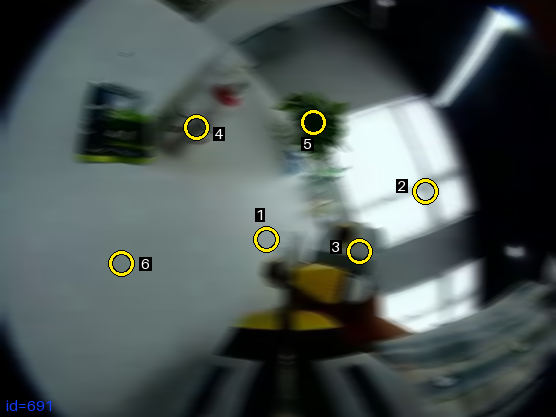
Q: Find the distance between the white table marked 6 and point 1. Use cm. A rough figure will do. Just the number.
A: 35
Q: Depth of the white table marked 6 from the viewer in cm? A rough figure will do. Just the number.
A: 15
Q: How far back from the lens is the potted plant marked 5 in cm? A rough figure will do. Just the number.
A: 85
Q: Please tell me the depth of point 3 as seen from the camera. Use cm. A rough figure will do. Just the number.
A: 20
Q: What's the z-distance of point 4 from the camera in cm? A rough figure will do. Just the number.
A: 25
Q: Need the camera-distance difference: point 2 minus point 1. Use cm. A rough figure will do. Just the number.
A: 137
